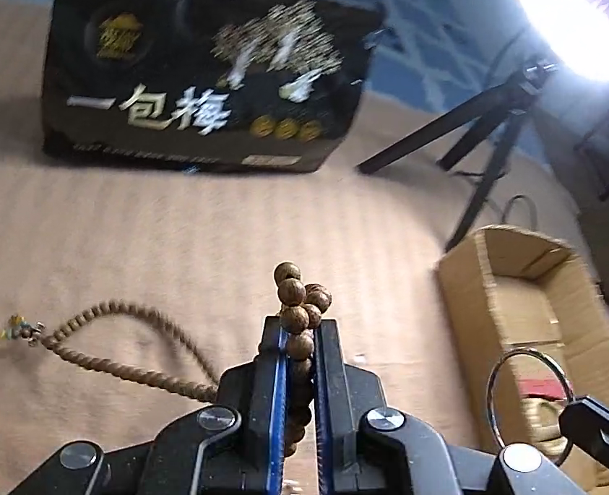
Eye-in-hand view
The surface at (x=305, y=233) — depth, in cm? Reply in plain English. The distance between the lens and the surface at (x=305, y=233) is 35.7 centimetres.
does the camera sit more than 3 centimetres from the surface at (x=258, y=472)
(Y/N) Y
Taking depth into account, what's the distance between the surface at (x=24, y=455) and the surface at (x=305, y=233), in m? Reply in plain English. The vector from the surface at (x=24, y=455) to the surface at (x=305, y=233) has a length of 0.260 metres.
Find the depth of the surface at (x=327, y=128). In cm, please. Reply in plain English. Looking through the camera, the surface at (x=327, y=128) is about 34.9 centimetres away.
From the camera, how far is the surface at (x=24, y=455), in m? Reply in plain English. Relative to the camera, the surface at (x=24, y=455) sits at a depth of 0.185 metres.
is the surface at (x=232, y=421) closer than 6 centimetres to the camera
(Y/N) N
